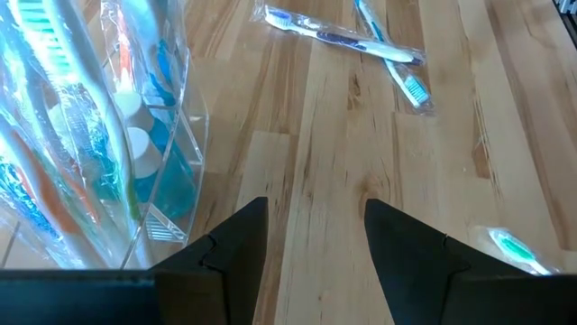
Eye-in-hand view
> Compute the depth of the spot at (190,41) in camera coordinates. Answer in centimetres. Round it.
Approx. 34 cm.
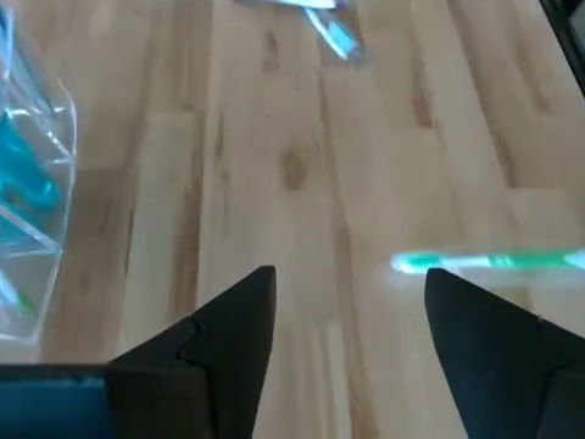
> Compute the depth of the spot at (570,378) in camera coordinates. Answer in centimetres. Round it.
Approx. 5 cm.
